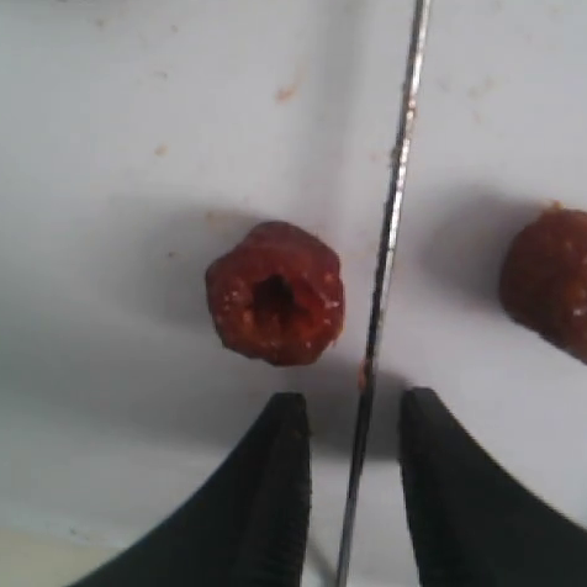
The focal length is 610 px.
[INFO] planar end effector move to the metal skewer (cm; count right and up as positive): (0.8, 4.2)
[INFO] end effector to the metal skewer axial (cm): 1.1
